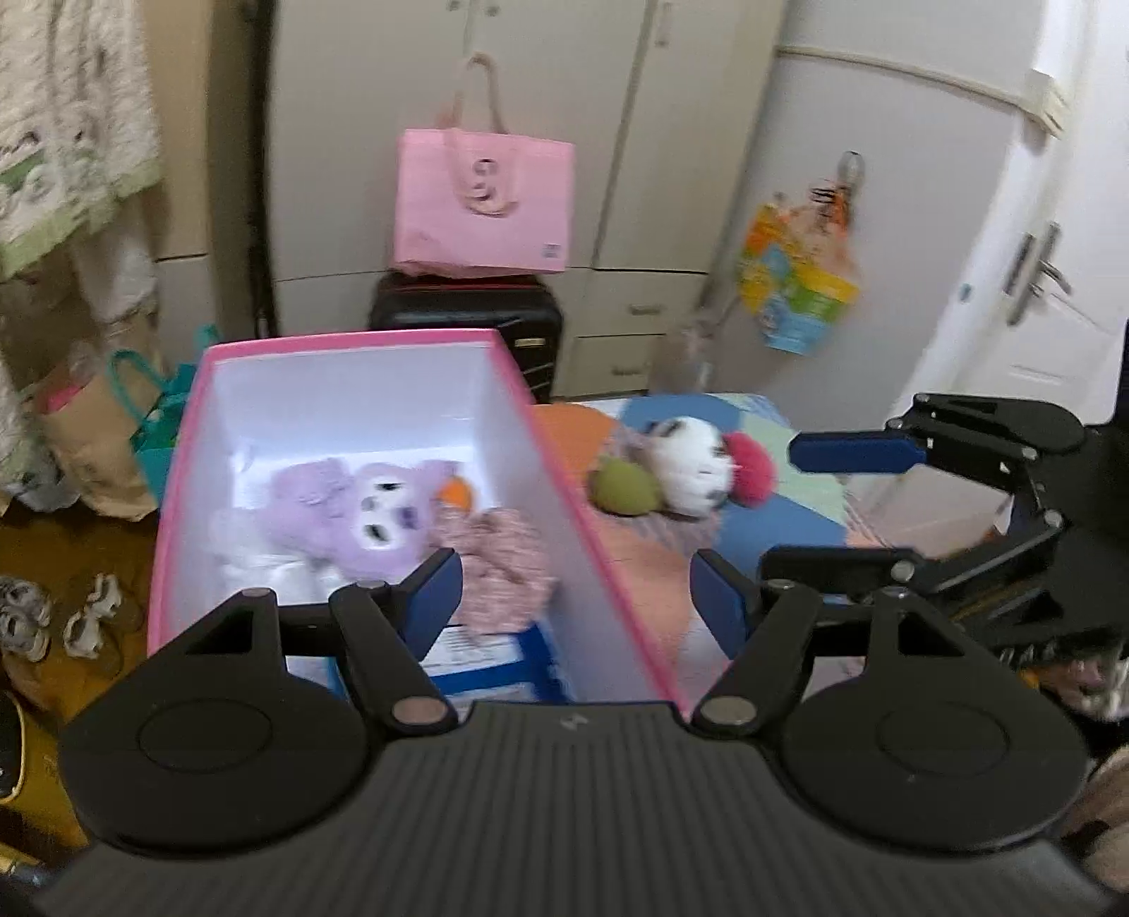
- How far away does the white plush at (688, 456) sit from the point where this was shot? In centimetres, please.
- About 38.7 cm from the camera.
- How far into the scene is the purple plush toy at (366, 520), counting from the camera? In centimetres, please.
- About 27.4 cm.
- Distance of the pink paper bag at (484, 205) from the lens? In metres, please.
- I'd estimate 0.868 m.
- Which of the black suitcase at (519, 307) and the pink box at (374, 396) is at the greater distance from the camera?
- My answer is the black suitcase.
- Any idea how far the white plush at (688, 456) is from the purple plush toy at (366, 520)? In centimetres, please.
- It's about 23.2 cm.
